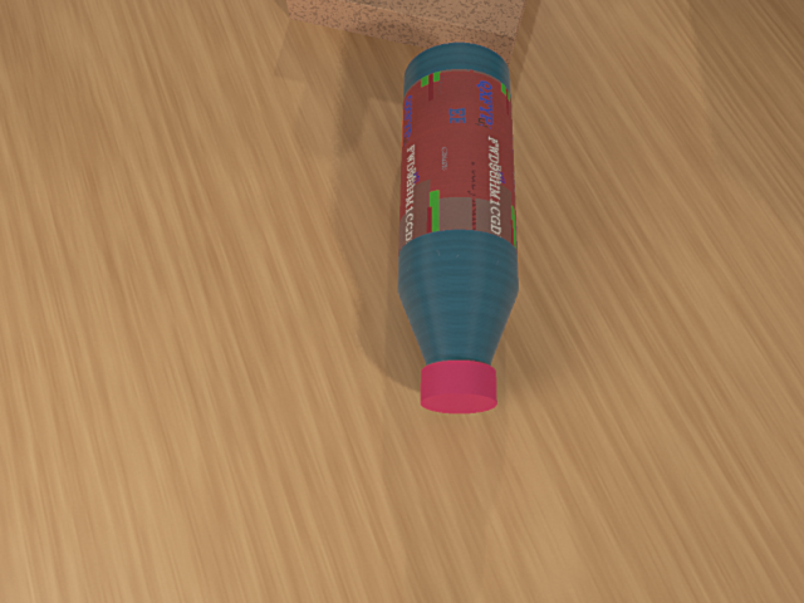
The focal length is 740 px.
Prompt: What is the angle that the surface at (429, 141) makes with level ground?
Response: 32 degrees

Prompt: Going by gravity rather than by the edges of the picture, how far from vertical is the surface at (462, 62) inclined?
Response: 88 degrees

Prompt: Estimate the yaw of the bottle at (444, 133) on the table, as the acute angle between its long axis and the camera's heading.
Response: 2 degrees

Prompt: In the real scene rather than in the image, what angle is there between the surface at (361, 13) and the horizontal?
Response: 90 degrees

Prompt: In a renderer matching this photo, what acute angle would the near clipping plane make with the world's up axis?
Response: 67 degrees

